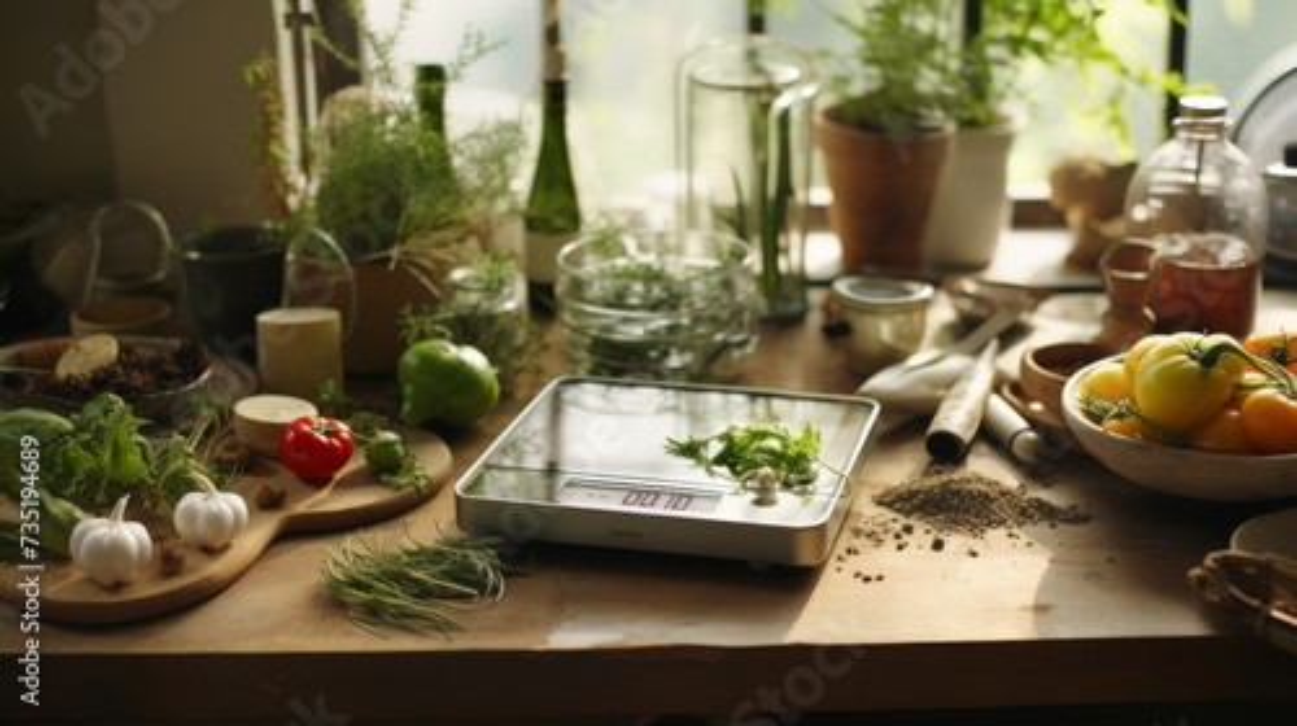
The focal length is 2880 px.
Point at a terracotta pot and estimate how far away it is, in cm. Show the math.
Pixel: (880, 190)
Edge pixels: (872, 133), (891, 268)
Apparent span = √((891 - 872)² + (268 - 133)²) = 136 px
Actual span ≈ 12.3 cm
Depth = focal length · actual span / apparent span = 2880 · 12.3 / 136 = 260.5 cm
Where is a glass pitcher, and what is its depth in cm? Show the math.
Pixel: (750, 156)
Edge pixels: (732, 37), (776, 317)
Apparent span = √((776 - 732)² + (317 - 37)²) = 283 px
Actual span ≈ 25.2 cm
Depth = focal length · actual span / apparent span = 2880 · 25.2 / 283 = 256.5 cm
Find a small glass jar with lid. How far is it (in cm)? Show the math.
Pixel: (1199, 224)
Edge pixels: (1191, 97), (1207, 330)
Apparent span = √((1207 - 1191)² + (330 - 97)²) = 234 px
Actual span ≈ 19.2 cm
Depth = focal length · actual span / apparent span = 2880 · 19.2 / 234 = 236.3 cm
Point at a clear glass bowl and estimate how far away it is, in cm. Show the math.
Pixel: (657, 304)
Edge pixels: (559, 302), (758, 309)
Apparent span = √((758 - 559)² + (309 - 302)²) = 199 px
Actual span ≈ 16.7 cm
Depth = focal length · actual span / apparent span = 2880 · 16.7 / 199 = 241.7 cm
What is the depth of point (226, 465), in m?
2.20
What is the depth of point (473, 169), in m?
2.46
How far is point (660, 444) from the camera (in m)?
2.19
